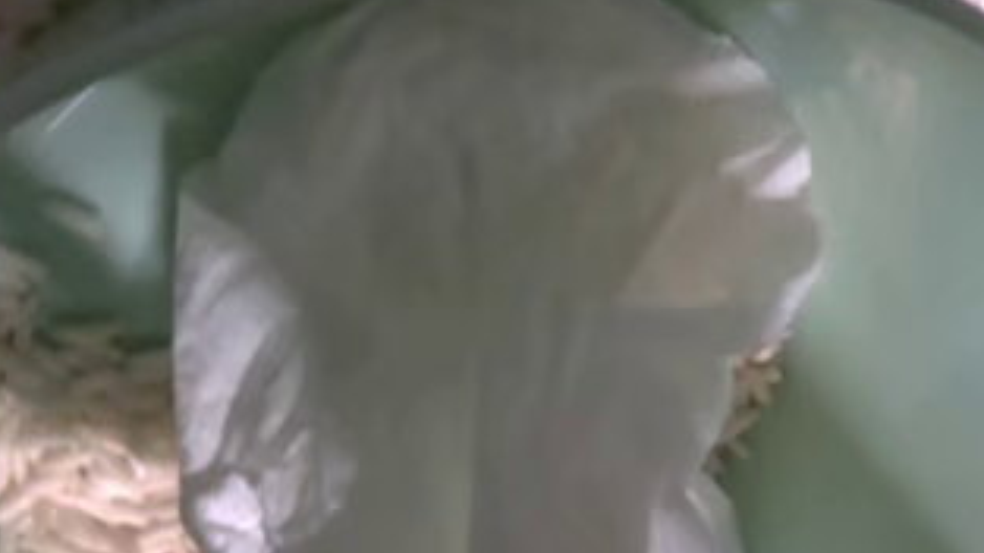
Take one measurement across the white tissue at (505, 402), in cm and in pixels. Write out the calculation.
True size ≈ 4.4 cm
Endpoints: (177, 402), (727, 402)
Apparent size = 727 - 177 = 550 px
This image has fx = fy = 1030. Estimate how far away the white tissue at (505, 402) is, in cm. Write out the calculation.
Depth = focal length × true size / apparent size = 1030 × 4.4 / 550 = 8.2 cm
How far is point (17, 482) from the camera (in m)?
0.103
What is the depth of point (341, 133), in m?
0.078
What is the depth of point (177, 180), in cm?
9.1
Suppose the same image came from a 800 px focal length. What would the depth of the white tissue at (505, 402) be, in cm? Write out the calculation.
Depth = focal length × true size / apparent size = 800 × 4.4 / 550 = 6.4 cm
